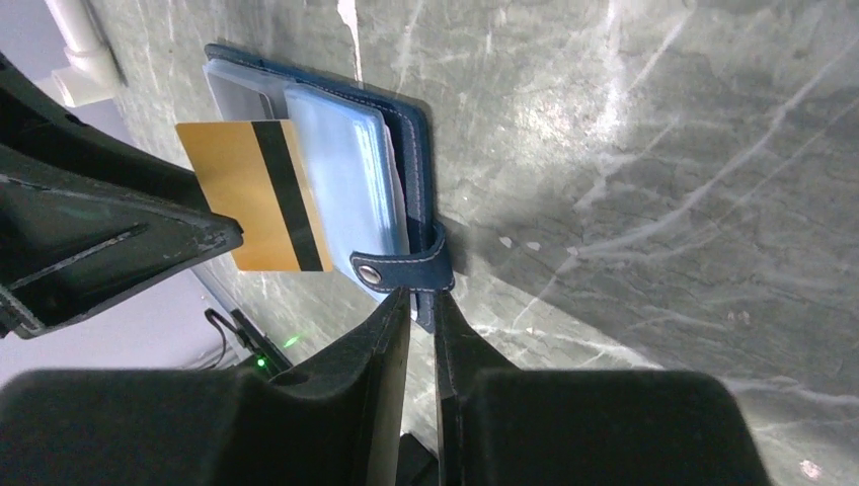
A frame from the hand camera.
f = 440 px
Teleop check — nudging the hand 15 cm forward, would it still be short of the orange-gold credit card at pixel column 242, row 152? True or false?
False.
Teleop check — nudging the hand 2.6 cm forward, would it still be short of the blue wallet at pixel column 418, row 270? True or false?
False.
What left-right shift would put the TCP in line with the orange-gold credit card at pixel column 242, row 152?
8.0 cm to the left.
